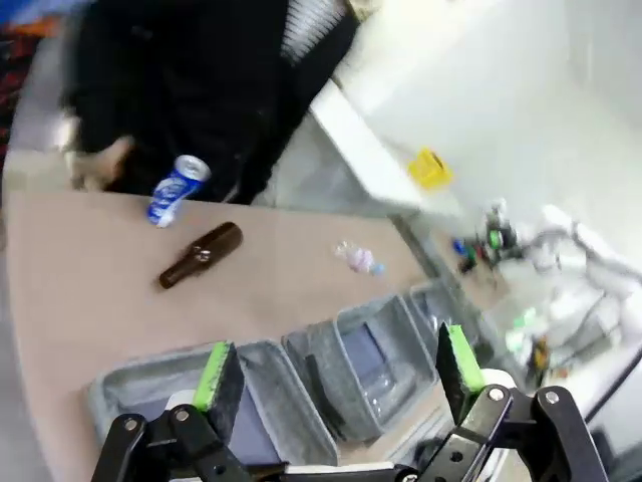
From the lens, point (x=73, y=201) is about 48.3 cm away.
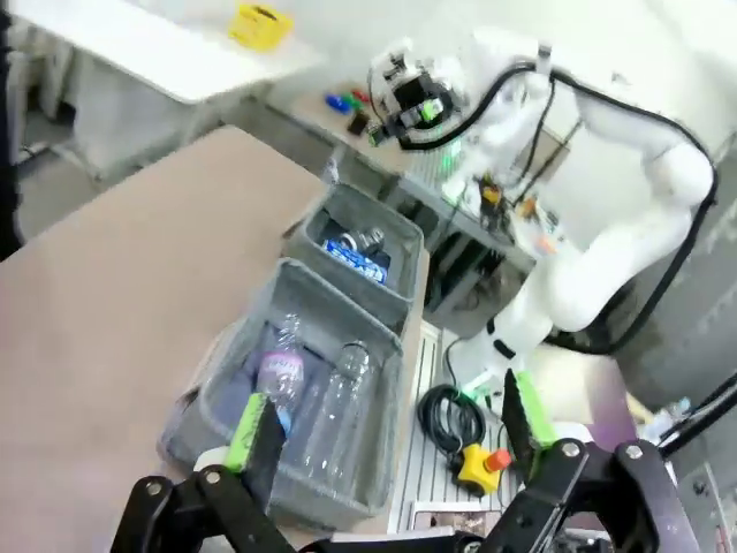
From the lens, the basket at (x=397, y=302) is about 67.0 cm away.
